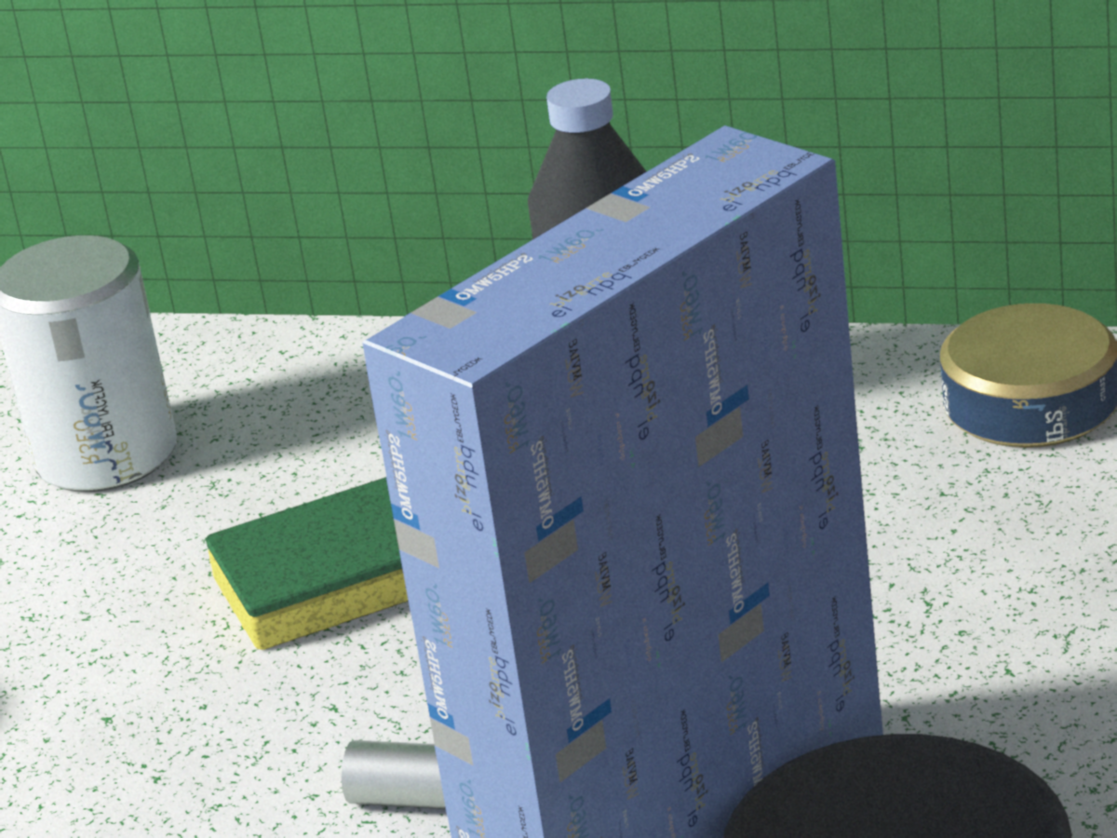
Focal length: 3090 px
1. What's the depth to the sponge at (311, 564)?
1.42 m.
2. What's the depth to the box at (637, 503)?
1.12 m.
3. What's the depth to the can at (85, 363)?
1.50 m.
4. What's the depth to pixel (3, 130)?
2.02 m.
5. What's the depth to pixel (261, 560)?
1.43 m.
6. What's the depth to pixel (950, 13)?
1.82 m.
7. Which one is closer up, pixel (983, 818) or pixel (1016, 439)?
That's pixel (983, 818).
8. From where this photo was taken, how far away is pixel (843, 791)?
Looks like 1.23 m.
